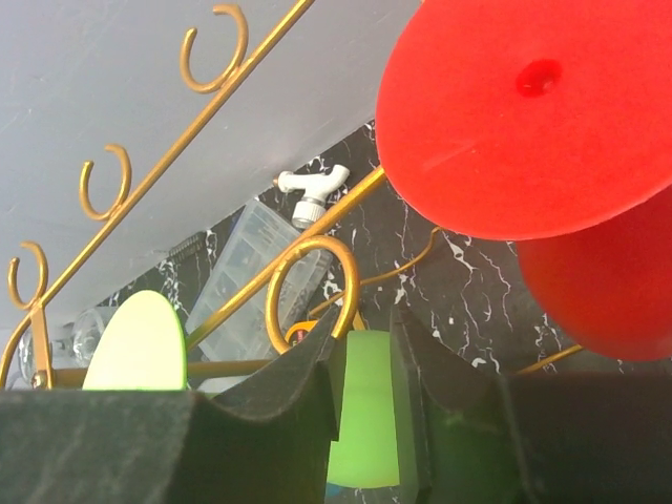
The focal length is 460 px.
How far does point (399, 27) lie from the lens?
445 millimetres

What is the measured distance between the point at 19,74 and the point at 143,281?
430 mm

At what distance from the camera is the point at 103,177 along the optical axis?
0.541 metres

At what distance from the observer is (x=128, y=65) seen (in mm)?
417

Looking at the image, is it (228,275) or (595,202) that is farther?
(228,275)

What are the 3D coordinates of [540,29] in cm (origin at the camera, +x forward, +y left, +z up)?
(10.3, -4.8, 5.2)

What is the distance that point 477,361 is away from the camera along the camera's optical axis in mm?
427

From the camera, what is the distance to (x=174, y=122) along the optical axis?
491mm

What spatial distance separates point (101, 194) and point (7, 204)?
0.096 m

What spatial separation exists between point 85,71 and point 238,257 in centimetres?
26.0

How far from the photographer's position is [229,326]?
0.592 meters

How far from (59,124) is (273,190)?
9.97 inches

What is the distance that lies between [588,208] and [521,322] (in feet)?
1.143

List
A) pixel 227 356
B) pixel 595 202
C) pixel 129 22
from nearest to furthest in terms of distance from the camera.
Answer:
pixel 595 202 → pixel 129 22 → pixel 227 356

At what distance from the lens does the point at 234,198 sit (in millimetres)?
646

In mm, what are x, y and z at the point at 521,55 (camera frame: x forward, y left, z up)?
(106, -44, 47)

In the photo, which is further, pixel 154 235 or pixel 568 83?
pixel 154 235

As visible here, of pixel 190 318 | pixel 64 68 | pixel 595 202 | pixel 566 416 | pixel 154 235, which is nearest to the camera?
pixel 566 416

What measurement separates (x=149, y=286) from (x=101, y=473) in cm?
78.4

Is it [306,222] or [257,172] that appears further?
[257,172]

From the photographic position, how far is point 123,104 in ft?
1.490

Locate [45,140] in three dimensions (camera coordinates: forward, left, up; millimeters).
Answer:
(472, 285, 110)

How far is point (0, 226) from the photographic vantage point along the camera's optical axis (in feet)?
1.904
